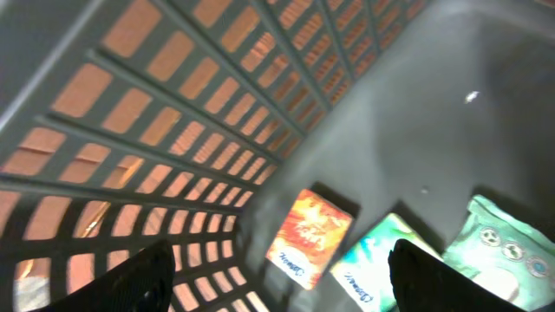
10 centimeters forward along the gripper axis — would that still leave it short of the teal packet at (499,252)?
no
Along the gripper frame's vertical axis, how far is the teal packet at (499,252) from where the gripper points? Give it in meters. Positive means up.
-0.074
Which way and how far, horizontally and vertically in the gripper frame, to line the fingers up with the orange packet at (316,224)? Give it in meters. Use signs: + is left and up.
(-0.033, -0.090)
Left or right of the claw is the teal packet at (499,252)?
right
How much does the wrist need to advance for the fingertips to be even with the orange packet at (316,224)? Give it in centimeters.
12.6
